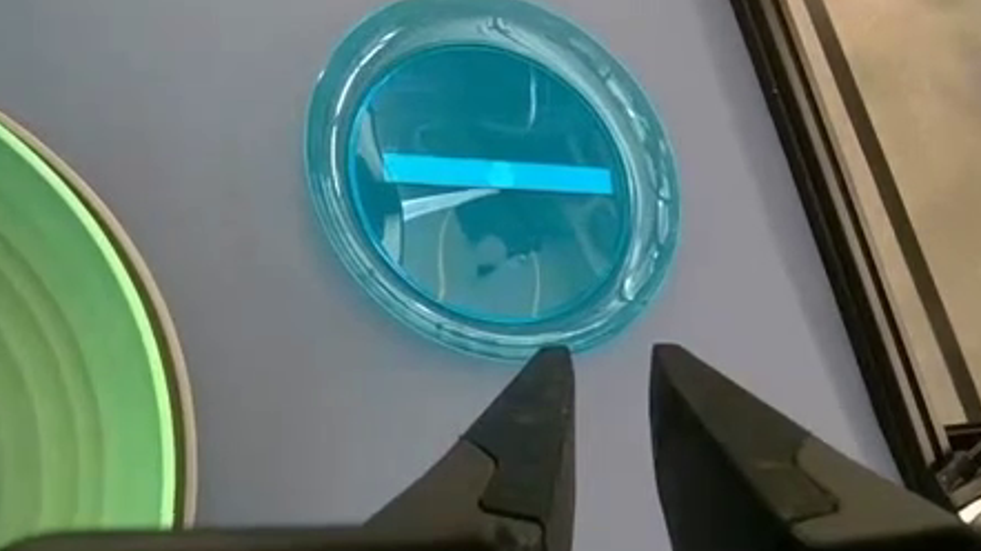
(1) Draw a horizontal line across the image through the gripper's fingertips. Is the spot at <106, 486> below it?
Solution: yes
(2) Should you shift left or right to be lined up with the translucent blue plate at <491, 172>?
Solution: left
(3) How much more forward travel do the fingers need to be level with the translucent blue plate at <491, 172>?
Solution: 8.0 inches
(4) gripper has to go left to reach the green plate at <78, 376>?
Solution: yes
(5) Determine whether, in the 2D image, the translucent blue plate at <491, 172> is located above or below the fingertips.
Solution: above
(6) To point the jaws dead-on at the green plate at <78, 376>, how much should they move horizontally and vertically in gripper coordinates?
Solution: left: 5.5 inches; down: 1.6 inches
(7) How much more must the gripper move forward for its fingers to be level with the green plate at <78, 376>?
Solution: 3.1 inches
